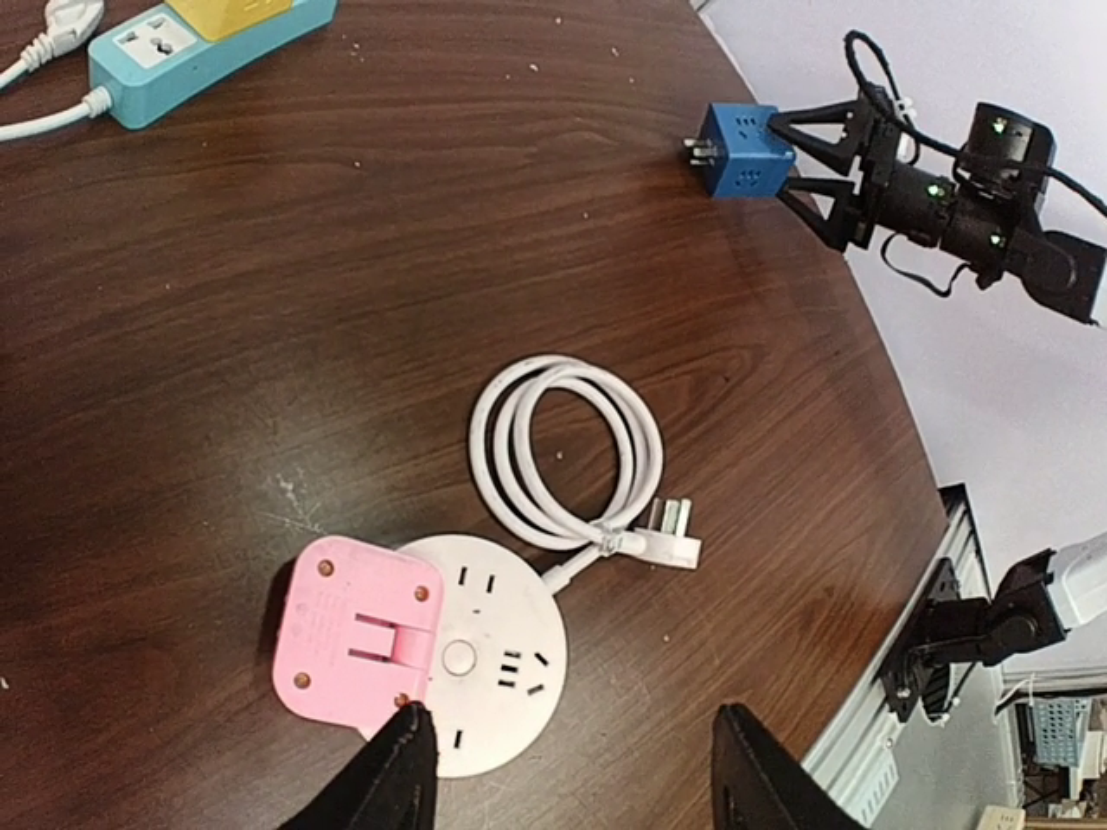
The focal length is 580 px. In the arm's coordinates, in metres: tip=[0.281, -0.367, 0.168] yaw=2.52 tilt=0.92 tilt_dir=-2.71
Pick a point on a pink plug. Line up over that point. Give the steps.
Pink plug: pixel (355, 626)
Spot straight below the gripper: (394, 676)
Offset right in the image: about -0.015 m
Offset up in the image: about 0.018 m
Image right, in the arm's axes = (cos(yaw), sin(yaw)) = (cos(2.52), sin(2.52)) = (-0.813, 0.582)
Image up, in the arm's axes = (-sin(yaw), cos(yaw)) = (-0.582, -0.813)
Move = offset right * image right + offset up * image up = -0.015 * (-0.813, 0.582) + 0.018 * (-0.582, -0.813) = (0.002, -0.023) m
Goal = tip + move = (0.281, -0.367) + (0.002, -0.023) = (0.283, -0.390) m
Length of the move = sqrt(0.002^2 + (-0.023)^2) = 0.023 m
Lined up before moving (within 0.02 m)? 0.023 >= 0.02, so no
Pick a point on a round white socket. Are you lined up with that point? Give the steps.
Round white socket: pixel (504, 666)
Spot straight below the gripper: (394, 676)
Offset right in the image: about 0.051 m
Offset up in the image: about 0.003 m
Image right, in the arm's axes = (cos(yaw), sin(yaw)) = (cos(2.52), sin(2.52)) = (-0.813, 0.582)
Image up, in the arm's axes = (-sin(yaw), cos(yaw)) = (-0.582, -0.813)
Move = offset right * image right + offset up * image up = 0.051 * (-0.813, 0.582) + 0.003 * (-0.582, -0.813) = (-0.043, 0.027) m
Goal = tip + move = (0.281, -0.367) + (-0.043, 0.027) = (0.238, -0.340) m
Length of the move = sqrt((-0.043)^2 + 0.027^2) = 0.051 m
Lined up (within 0.02 m)? 0.051 >= 0.02, so no
